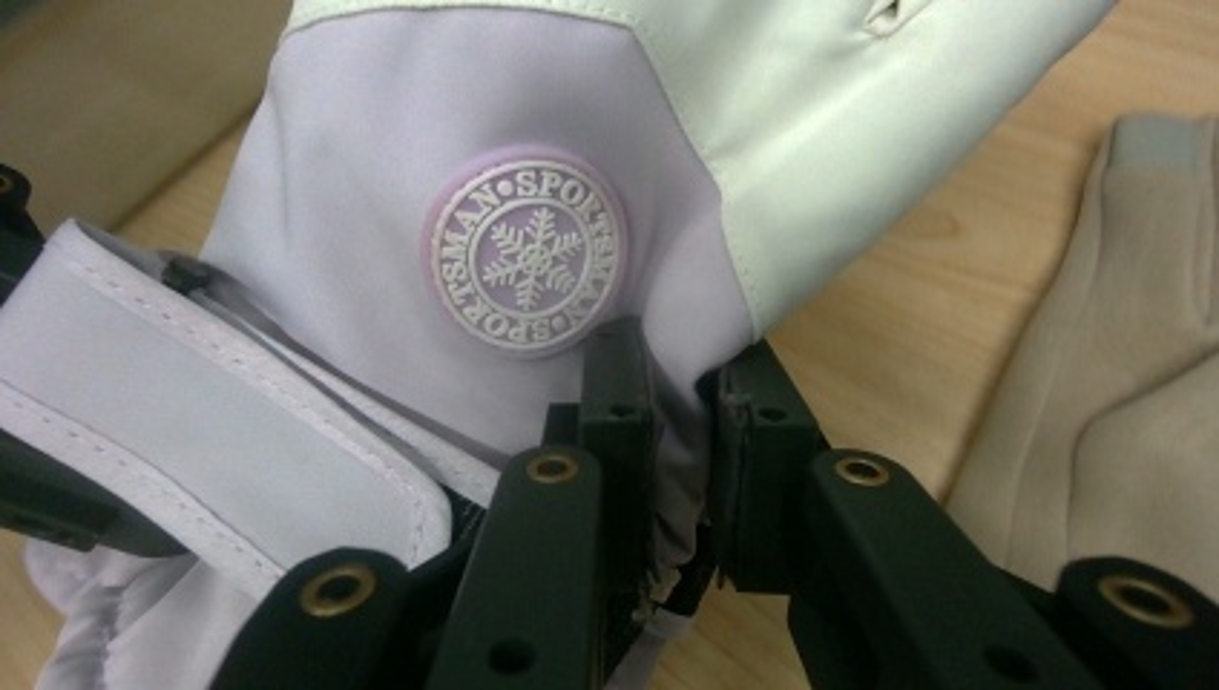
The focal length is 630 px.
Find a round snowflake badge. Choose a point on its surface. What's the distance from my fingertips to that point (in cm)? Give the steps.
Where the fingertips would meet: at (657, 380), depth: about 11.2 cm
Round snowflake badge: at (527, 254), depth: about 8.9 cm
Forward = object depth - fingertip depth = 8.9 - 11.2 = -2.3 cm
Right of the fingertips: about -2.0 cm
Down from the fingertips: about -1.9 cm
Straight-line distance = sqrt(forward^2 + right^2 + down^2) = sqrt((-2.3)^2 + (-2.0)^2 + (-1.9)^2) = 3.6 cm
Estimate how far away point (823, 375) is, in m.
0.18
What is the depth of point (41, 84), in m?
0.20
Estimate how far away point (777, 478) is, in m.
0.08
